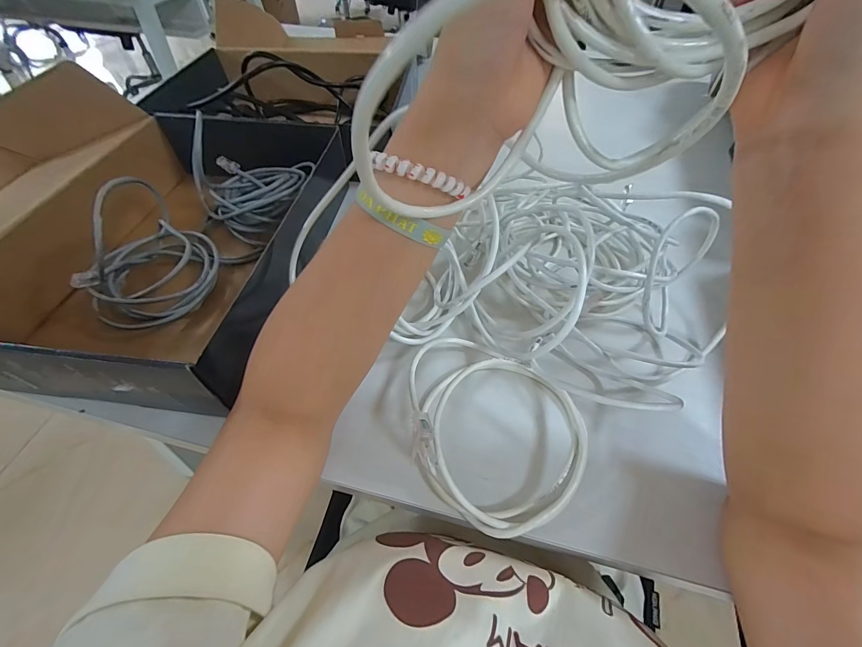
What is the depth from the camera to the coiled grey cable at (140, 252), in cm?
34.0
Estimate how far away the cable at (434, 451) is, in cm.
27.5
